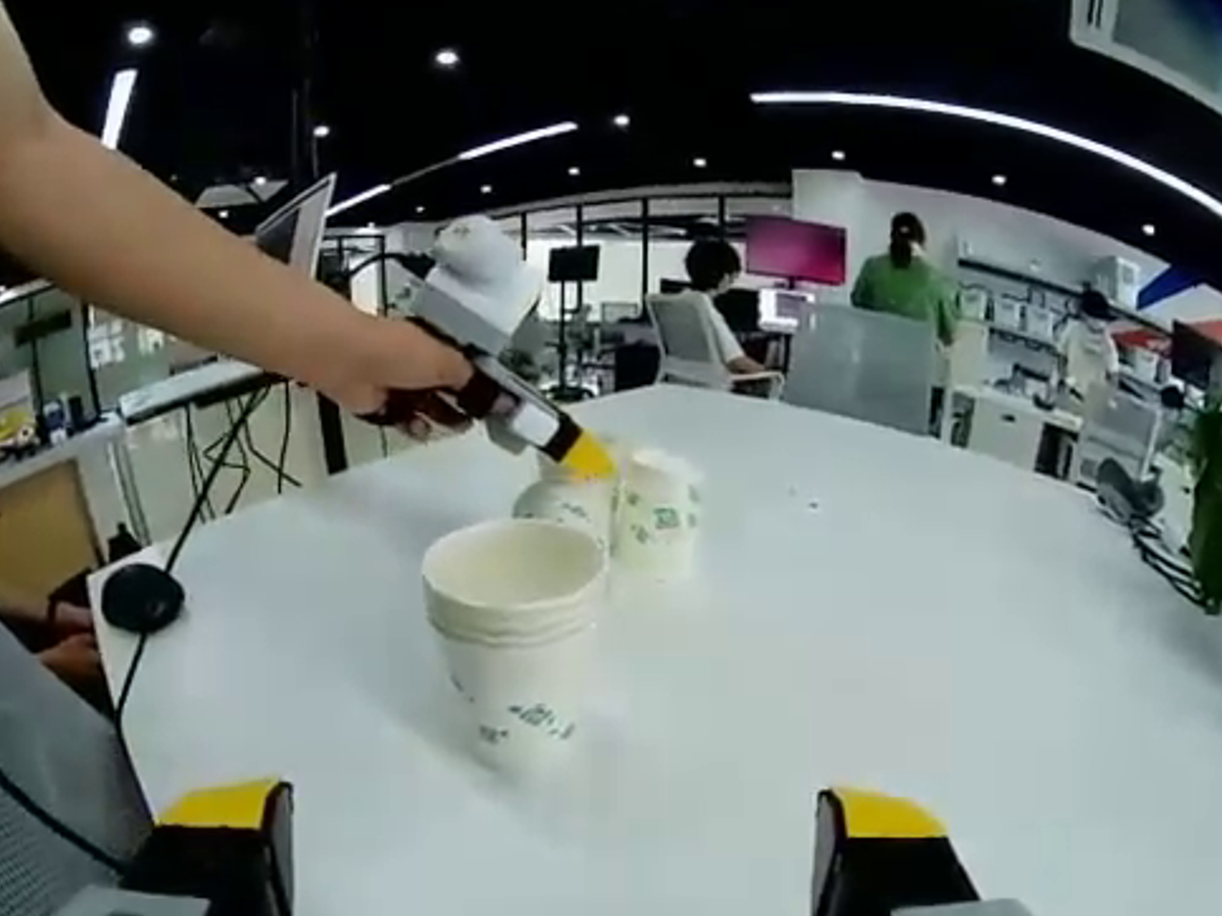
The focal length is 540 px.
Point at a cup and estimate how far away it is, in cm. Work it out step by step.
Location: (514, 588)
Endpoints: (514, 519), (514, 767)
Size in pixels = 767 - 519 = 248 px
Actual size: about 11.3 cm
Distance from the camera = focal length * actual size / size in pixels = 540 * 11.3 / 248 = 24.6 cm
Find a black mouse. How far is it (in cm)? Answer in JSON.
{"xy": [145, 595], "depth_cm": 33.4}
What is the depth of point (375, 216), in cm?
503.8
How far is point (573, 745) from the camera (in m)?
0.246
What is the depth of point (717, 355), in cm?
197.4
